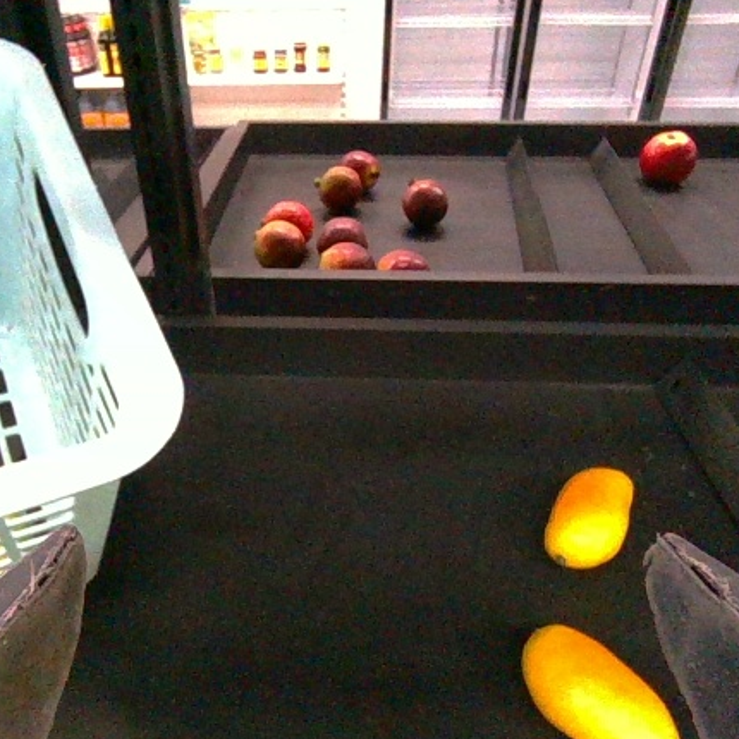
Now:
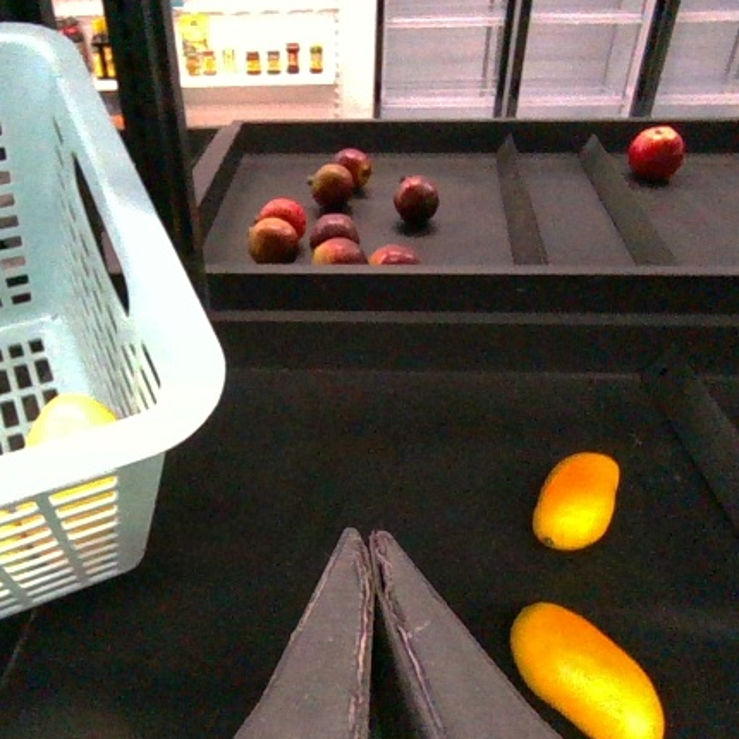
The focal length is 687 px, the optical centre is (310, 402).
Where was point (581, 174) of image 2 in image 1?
[591, 178]
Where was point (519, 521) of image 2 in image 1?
[530, 538]
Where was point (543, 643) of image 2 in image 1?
[556, 668]
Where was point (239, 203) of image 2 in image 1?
[246, 205]
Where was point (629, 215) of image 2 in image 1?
[641, 221]
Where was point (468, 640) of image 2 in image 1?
on the gripper
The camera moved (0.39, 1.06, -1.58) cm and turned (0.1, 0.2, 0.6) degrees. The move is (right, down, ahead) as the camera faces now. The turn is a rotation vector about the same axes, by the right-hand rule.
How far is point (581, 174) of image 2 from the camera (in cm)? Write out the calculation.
In image 1: (591, 178)
Lens distortion: small
Corrected for the turn = (591, 178) rotated by (-0.1, -0.2, -0.6) degrees = (586, 177)
Parallax in x = 586 - 581 = 5 px, too small to triangulate
Estimated depth ~ 128.6 cm
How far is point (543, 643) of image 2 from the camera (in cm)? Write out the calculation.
In image 1: (556, 668)
Lens distortion: small
Corrected for the turn = (556, 668) rotated by (-0.1, -0.2, -0.6) degrees = (556, 666)
Parallax in y = 666 - 643 = 23 px
Pixels from centre = 666 - 402 = 264 px
Depth = (focal length * move down - pixels from centre * move ahead) / parallax = (687 * 1.06 - 264 * (-1.58)) / 23 = (728.22 - (-417.12)) / 23 = 1145.34 / 23 = 49.8 cm
